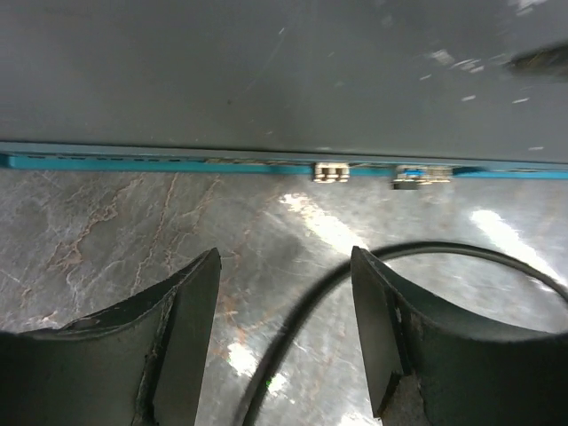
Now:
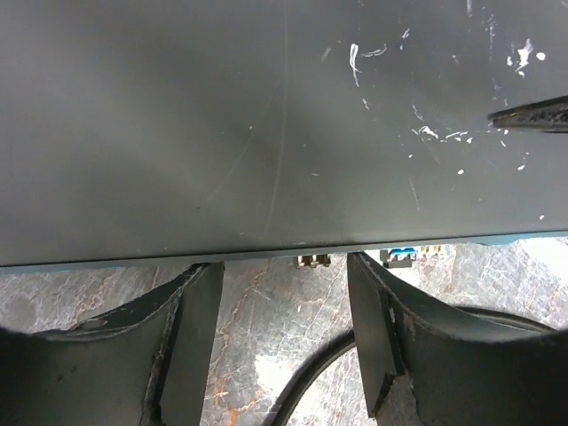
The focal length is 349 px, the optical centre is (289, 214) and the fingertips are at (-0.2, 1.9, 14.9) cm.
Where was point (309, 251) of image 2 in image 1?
[328, 157]
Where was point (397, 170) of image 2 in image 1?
[411, 90]
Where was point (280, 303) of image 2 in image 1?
[291, 227]
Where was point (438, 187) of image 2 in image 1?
[448, 111]
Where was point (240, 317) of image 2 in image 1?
[251, 238]
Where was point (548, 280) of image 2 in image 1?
[533, 217]
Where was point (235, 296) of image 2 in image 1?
[247, 216]
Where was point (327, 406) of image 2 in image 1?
[332, 330]
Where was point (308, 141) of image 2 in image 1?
[334, 51]
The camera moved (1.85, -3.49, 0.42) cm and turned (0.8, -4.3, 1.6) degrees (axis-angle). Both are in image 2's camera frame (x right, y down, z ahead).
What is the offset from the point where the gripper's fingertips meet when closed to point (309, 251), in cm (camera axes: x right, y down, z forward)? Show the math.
Match in image 1: (328, 157)
Lens distortion: small
With the camera's turn undone = (328, 157) rotated by (-0.8, 4.3, -1.6) degrees = (353, 160)
Disparity in y = 160 - 251 = -91 px
Pixels from centre = 160 - 214 = -54 px
Depth = (focal length * move down - pixels from centre * move ahead) / disparity = (349 * (-3.49) - (-54) * 0.42) / (-91) = (-1218.01 - (-22.68)) / (-91) = -1195.33 / (-91) = 13.1 cm
Right of the camera = (x - centre x) * depth / focal length = (309 - 289) * 13.1 / 349 = 0.8 cm
Down from the camera = (y - centre y) * depth / focal length = (251 - 214) * 13.1 / 349 = 1.4 cm
Offset = (right, down, depth) - fingertips = (0.8, 1.4, 13.1) - (-0.2, 1.9, 14.9) = (1.0, -0.5, -1.8) cm
Between the fingers? maybe
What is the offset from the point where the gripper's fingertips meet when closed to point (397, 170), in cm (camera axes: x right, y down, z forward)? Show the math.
Match in image 1: (411, 90)
Lens distortion: small
With the camera's turn undone = (411, 90) rotated by (-0.8, 4.3, -1.6) degrees = (437, 88)
Disparity in y = 88 - 170 = -82 px
Pixels from centre = 88 - 214 = -126 px
Depth = (focal length * move down - pixels from centre * move ahead) / disparity = (349 * (-3.49) - (-126) * 0.42) / (-82) = (-1218.01 - (-52.92)) / (-82) = -1165.09 / (-82) = 14.2 cm
Right of the camera = (x - centre x) * depth / focal length = (397 - 289) * 14.2 / 349 = 4.4 cm
Down from the camera = (y - centre y) * depth / focal length = (170 - 214) * 14.2 / 349 = -1.8 cm
Offset = (right, down, depth) - fingertips = (4.4, -1.8, 14.2) - (-0.2, 1.9, 14.9) = (4.6, -3.7, -0.7) cm
Between the fingers? no
